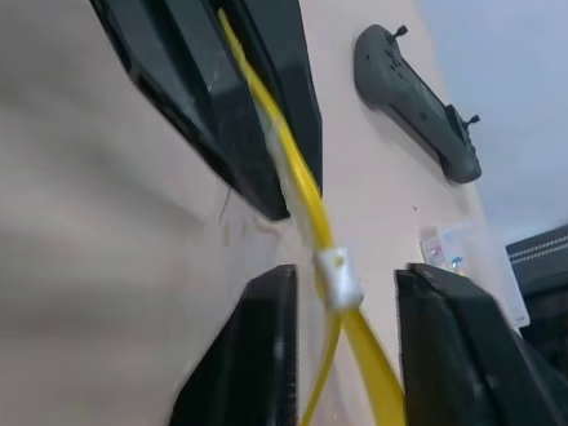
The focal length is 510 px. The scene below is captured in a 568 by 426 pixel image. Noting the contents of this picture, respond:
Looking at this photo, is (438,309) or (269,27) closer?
(438,309)

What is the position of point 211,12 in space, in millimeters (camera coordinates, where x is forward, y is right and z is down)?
(96, -13, -37)

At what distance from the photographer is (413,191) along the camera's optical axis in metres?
0.486

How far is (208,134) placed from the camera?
0.303ft

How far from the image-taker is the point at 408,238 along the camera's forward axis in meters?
0.437

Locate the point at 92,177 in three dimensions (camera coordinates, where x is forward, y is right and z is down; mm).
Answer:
(204, -75, -14)

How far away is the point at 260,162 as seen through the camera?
98 millimetres

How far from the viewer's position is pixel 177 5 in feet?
0.297

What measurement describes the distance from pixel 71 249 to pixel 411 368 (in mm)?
146

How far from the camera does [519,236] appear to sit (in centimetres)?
85.2

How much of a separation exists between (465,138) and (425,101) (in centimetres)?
9.9

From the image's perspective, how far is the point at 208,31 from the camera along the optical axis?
0.093 meters

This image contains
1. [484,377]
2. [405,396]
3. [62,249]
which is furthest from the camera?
[62,249]

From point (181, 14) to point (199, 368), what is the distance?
6.0 cm

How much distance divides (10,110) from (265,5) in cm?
12.8

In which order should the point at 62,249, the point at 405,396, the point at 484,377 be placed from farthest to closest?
1. the point at 62,249
2. the point at 405,396
3. the point at 484,377

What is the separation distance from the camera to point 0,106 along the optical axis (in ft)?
0.613

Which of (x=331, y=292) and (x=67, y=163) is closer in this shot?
(x=331, y=292)

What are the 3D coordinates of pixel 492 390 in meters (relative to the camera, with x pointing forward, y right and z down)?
(0.059, 0.025, 0.021)

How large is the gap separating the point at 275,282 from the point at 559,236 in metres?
0.885

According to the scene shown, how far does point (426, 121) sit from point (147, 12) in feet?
1.374

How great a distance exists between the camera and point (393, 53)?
0.481 meters
